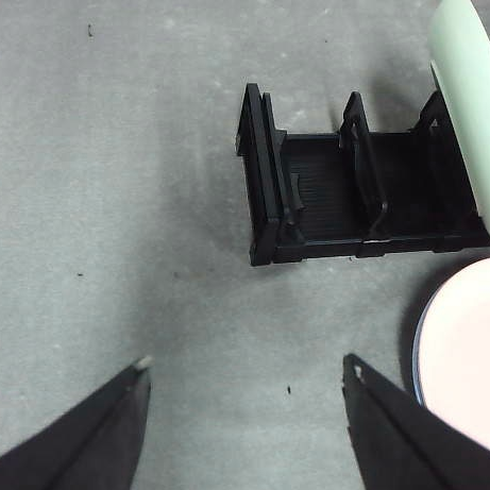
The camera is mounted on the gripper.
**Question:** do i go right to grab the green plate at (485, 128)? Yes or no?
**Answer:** yes

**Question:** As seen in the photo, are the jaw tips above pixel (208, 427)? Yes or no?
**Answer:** yes

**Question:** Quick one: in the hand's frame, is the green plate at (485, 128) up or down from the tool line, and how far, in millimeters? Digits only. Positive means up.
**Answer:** 41

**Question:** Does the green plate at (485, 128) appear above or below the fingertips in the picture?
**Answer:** above

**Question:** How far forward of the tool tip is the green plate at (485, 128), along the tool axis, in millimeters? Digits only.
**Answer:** 191

